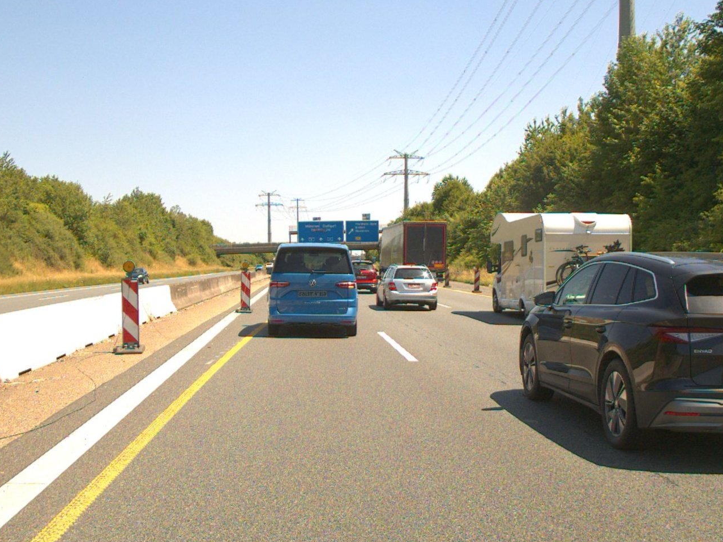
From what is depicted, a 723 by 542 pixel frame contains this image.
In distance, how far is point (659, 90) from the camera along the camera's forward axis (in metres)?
54.2

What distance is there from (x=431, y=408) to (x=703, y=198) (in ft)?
116

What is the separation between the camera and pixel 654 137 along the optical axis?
49.1 metres

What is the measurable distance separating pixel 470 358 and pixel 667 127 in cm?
3766

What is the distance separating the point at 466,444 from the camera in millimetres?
7746

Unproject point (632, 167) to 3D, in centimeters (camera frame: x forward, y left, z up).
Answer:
(5306, -1558, 567)

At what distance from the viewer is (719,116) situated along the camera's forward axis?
123ft

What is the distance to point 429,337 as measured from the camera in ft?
61.5

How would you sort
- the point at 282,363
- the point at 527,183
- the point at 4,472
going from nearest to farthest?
1. the point at 4,472
2. the point at 282,363
3. the point at 527,183

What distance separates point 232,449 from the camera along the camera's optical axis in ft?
24.4

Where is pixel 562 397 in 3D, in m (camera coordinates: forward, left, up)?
(10.18, -2.22, -1.33)

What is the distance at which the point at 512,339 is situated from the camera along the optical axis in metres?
18.8

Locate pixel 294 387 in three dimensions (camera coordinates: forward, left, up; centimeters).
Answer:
(1124, 83, -136)

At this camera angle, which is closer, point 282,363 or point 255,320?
point 282,363

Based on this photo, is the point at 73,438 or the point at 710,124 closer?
the point at 73,438

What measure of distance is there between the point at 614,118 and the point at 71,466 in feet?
181

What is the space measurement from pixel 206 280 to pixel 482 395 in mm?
29236

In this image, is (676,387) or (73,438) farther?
(73,438)

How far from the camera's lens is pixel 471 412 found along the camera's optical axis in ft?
30.7

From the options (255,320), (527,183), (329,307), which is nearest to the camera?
(329,307)

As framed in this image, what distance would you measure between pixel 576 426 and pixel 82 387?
5.81 m

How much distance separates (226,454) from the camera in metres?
7.24

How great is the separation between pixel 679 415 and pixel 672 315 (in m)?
0.76
